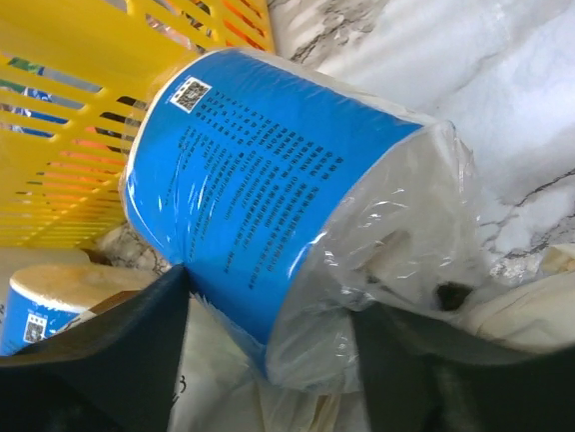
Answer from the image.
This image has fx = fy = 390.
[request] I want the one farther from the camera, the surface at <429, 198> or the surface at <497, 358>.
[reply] The surface at <429, 198>.
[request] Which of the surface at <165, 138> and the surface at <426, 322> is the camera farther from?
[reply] The surface at <165, 138>.
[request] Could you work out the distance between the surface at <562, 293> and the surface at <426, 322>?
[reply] 1.1 inches.
